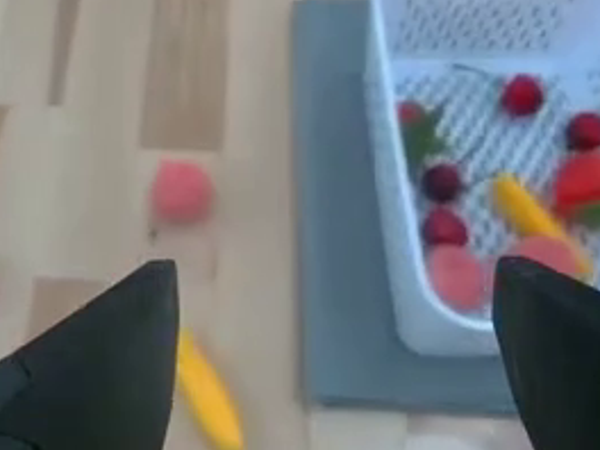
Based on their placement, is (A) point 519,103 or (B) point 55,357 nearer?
(B) point 55,357

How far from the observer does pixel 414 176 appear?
0.394 m

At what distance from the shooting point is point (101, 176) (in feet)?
1.261

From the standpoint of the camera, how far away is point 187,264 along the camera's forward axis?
36.9cm

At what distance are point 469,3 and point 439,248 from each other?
136 mm

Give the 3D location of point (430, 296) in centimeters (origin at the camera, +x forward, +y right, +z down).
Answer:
(28.3, 4.9, 2.6)

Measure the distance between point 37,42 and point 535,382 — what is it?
0.388 meters

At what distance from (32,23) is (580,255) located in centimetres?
32.8

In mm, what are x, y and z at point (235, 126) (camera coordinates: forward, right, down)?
(403, -36, -55)

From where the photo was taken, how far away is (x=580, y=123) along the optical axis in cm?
39.8

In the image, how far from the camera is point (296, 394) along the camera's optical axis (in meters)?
0.349

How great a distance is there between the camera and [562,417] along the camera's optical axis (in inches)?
3.56

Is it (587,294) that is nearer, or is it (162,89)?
(587,294)

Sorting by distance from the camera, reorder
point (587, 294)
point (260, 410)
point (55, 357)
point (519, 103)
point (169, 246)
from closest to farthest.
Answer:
1. point (55, 357)
2. point (587, 294)
3. point (260, 410)
4. point (169, 246)
5. point (519, 103)

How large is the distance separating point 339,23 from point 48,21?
0.173 meters

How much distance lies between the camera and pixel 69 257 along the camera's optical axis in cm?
36.5

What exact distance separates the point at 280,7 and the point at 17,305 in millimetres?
228

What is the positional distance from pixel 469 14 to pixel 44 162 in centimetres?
24.3

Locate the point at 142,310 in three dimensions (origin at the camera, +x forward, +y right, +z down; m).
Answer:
(0.087, -0.019, 0.010)

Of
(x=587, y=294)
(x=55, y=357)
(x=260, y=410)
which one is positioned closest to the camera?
(x=55, y=357)

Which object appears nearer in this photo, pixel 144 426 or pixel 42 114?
pixel 144 426

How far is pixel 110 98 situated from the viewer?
403 millimetres

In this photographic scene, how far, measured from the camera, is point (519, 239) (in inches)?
15.06
